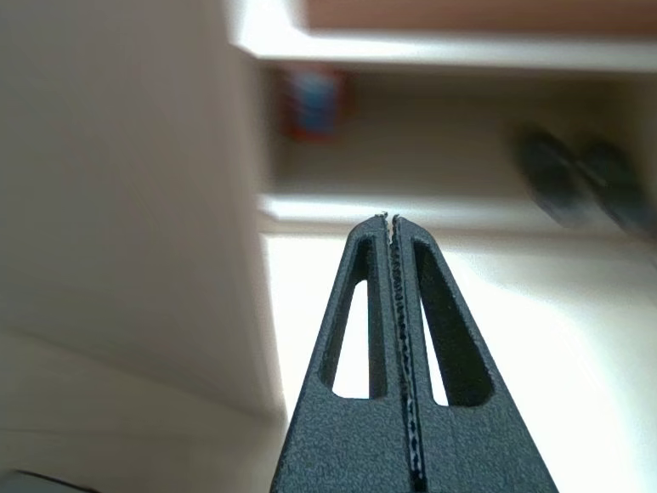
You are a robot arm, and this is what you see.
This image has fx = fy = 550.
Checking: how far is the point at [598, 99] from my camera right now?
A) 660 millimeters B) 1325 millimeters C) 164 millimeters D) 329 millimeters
B) 1325 millimeters
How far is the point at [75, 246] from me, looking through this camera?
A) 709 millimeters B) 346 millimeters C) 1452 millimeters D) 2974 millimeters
A) 709 millimeters
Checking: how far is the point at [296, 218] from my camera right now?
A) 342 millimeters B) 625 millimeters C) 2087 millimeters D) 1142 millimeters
D) 1142 millimeters
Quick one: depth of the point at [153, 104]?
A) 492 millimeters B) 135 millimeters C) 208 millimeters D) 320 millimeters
A) 492 millimeters
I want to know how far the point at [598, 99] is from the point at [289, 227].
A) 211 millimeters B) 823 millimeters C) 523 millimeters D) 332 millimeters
B) 823 millimeters
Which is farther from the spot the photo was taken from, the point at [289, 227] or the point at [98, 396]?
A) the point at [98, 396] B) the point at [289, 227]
B) the point at [289, 227]
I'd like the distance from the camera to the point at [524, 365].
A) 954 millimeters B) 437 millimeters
A) 954 millimeters
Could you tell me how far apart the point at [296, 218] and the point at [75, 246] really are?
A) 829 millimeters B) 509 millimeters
B) 509 millimeters
